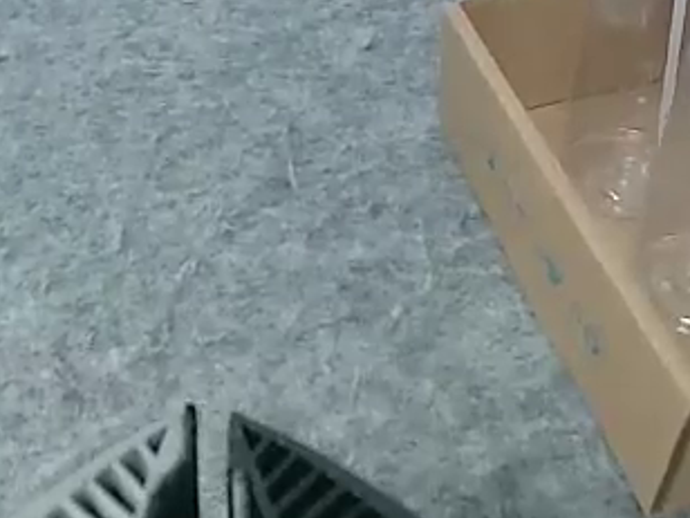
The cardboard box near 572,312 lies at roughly 11.4 inches from the camera.
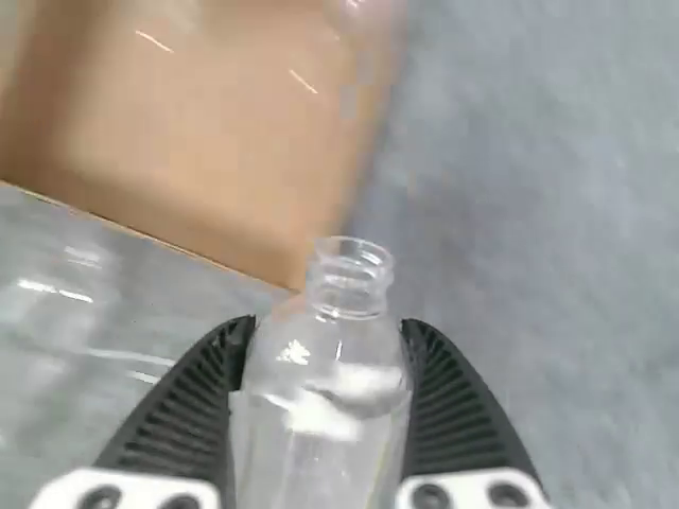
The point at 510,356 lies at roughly 11.8 inches from the camera.
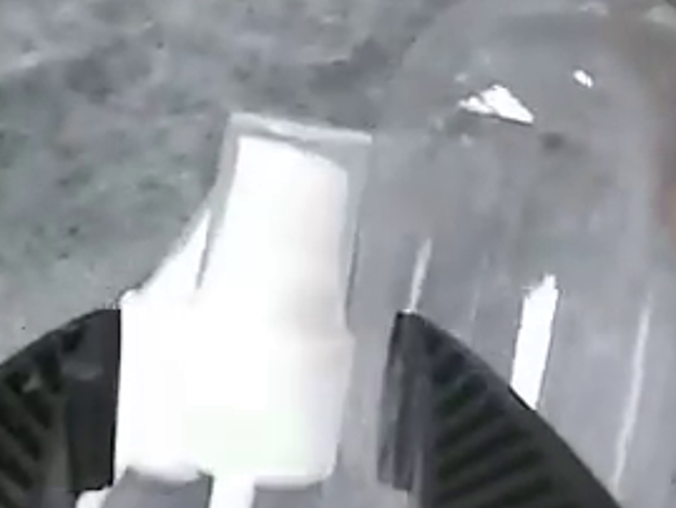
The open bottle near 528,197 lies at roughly 6.3 inches from the camera.
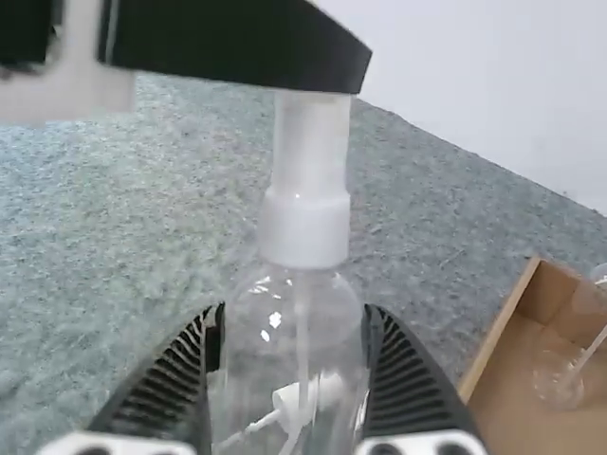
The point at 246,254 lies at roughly 12.8 inches from the camera.
